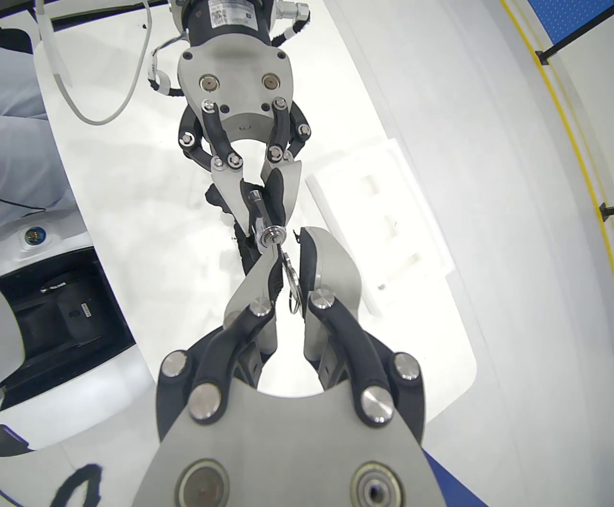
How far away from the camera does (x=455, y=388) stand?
499mm

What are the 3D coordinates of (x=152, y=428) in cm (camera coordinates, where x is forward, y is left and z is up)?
(84.2, 58.0, -72.8)

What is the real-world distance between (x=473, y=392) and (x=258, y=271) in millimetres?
1724

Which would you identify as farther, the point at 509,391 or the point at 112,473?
the point at 509,391

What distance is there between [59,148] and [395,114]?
4.548 ft

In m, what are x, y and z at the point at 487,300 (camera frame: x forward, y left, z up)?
(1.300, -1.115, -0.337)

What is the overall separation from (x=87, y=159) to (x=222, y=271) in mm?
288

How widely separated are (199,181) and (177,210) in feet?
0.207

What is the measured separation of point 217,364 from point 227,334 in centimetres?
1.1

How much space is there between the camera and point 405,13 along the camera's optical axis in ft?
4.240

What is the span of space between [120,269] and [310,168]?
376mm

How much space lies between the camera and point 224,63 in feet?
0.467

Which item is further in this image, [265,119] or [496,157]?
[496,157]

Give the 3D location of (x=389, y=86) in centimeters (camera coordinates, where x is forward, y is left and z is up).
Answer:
(122.2, -49.3, 87.4)

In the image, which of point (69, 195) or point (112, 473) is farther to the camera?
point (112, 473)

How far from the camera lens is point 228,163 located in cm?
14.5

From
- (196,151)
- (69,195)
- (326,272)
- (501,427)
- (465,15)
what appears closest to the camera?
(326,272)

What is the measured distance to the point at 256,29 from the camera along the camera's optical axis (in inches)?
5.70

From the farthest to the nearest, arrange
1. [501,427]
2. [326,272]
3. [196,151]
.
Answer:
[501,427]
[196,151]
[326,272]

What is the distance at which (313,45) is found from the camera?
46.7 cm

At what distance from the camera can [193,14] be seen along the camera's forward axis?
0.464 feet

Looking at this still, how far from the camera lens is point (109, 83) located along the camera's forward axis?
1.216ft

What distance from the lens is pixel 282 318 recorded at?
1.373 feet
